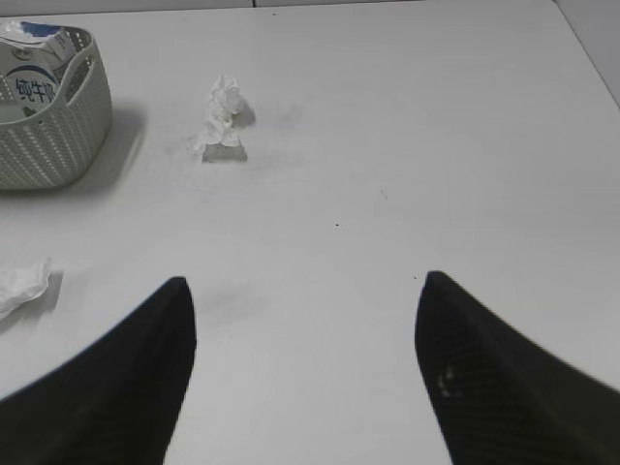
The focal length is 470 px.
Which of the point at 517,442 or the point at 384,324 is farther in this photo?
the point at 384,324

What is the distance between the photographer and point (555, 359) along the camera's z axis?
0.082 m

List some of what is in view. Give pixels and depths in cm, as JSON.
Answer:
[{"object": "milk carton", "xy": [35, 73], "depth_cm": 45.4}]

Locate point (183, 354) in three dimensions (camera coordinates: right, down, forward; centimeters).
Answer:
(-3.0, 3.2, 11.1)

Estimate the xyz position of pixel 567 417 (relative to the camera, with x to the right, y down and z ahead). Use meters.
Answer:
(0.034, 0.027, 0.064)

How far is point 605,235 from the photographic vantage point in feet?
1.252

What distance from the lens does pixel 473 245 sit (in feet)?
1.258

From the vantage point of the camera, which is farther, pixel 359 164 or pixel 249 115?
pixel 249 115

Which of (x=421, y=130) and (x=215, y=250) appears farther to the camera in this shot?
(x=421, y=130)

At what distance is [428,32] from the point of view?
0.576 meters

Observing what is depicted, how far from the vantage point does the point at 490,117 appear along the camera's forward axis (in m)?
0.476

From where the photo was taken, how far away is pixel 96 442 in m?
0.067

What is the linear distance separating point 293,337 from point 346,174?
0.165 metres

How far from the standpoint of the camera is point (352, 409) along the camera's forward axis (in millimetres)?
310

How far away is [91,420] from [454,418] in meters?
0.069

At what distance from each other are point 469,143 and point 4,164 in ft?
1.344

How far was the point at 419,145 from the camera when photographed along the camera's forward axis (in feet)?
1.502

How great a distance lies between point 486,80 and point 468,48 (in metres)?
0.061
